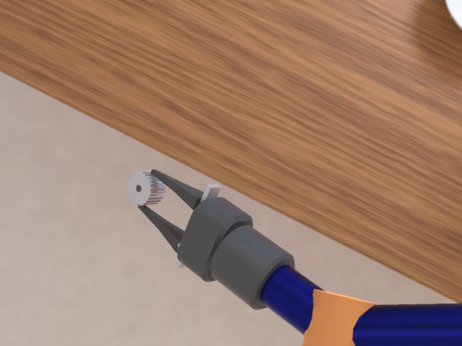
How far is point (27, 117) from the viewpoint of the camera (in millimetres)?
1605

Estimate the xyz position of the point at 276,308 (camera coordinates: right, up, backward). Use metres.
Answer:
(0.039, -0.116, -0.596)

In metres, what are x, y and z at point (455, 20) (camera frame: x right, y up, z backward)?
(0.298, 0.203, -0.927)

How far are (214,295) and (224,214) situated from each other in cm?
96.4

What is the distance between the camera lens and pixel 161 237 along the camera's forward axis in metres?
1.577

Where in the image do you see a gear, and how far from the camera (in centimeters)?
(145, 189), 69.5 centimeters

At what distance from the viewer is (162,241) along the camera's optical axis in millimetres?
1576

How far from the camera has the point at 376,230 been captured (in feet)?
3.073

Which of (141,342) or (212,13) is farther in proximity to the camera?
(141,342)

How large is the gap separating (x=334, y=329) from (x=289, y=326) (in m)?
1.027

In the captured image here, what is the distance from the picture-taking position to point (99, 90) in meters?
0.955

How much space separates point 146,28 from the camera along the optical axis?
0.964 meters

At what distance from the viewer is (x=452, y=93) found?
37.70 inches

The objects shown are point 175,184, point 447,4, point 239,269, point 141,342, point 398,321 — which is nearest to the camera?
point 398,321

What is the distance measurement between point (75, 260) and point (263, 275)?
105.2 centimetres

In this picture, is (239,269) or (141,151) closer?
(239,269)

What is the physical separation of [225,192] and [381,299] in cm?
42.6

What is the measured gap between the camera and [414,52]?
0.963 metres
